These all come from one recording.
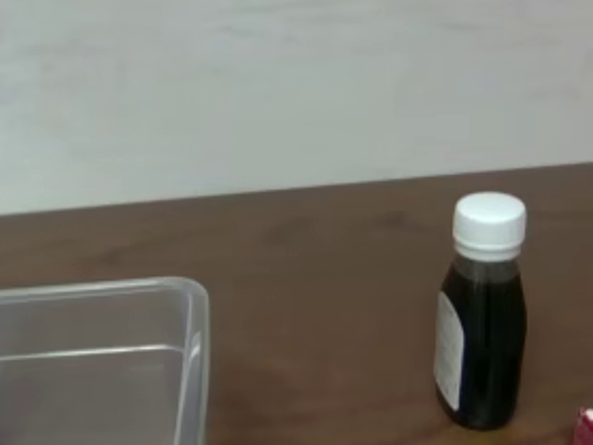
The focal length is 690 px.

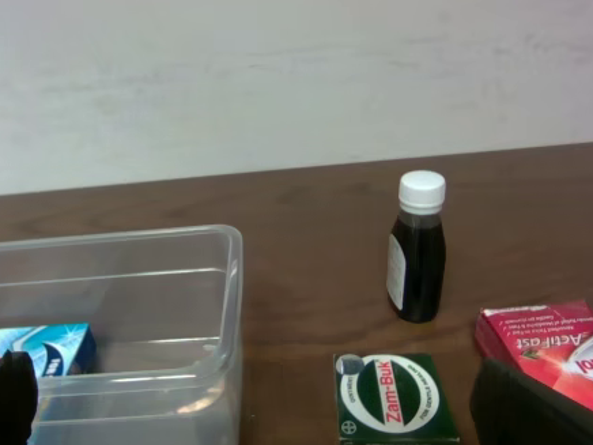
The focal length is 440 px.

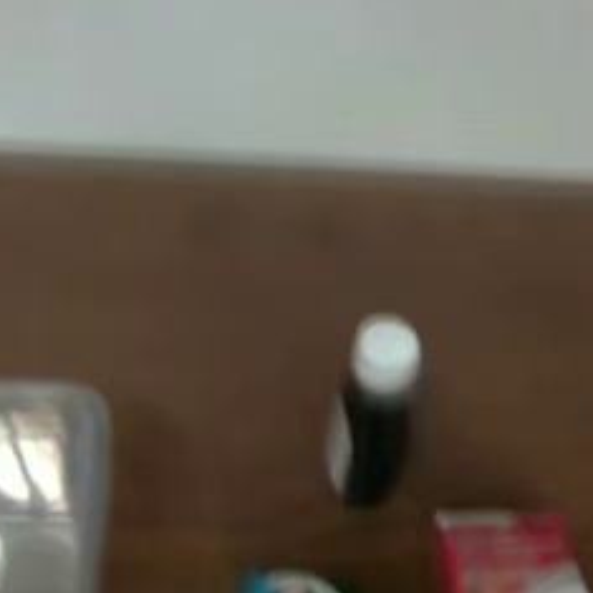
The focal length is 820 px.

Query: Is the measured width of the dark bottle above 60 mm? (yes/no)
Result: no
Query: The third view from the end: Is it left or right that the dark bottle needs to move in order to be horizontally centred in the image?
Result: left
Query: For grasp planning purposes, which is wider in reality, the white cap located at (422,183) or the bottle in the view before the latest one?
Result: the bottle
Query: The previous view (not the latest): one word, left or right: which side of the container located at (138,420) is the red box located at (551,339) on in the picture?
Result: right
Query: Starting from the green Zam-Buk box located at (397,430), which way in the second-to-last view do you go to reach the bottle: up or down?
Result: up
